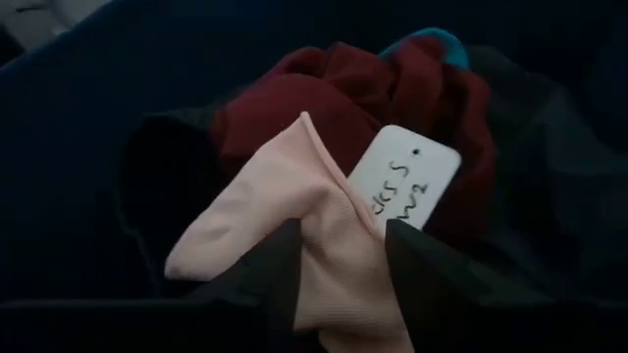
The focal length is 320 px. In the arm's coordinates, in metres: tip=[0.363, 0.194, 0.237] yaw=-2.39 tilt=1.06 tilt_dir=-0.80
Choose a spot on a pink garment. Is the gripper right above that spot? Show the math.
Pink garment: pixel (326, 234)
Where the gripper would land: (345, 235)
Offset right in the image ≈ -0.007 m
Offset up in the image ≈ 0.000 m
Image right, in the arm's axes = (cos(yaw), sin(yaw)) = (cos(-2.39), sin(-2.39)) = (-0.731, -0.683)
Image up, in the arm's axes = (-sin(yaw), cos(yaw)) = (0.683, -0.731)
Move = offset right × image right + offset up × image up = -0.007 × (-0.731, -0.683) + 0.000 × (0.683, -0.731) = (0.005, 0.005) m
New position = tip + move = (0.363, 0.194) + (0.005, 0.005) = (0.368, 0.199) m
Length of the move = √(0.005² + 0.005²) = 0.007 m
Lined up (within 0.02 m)? 0.007 < 0.02, so yes
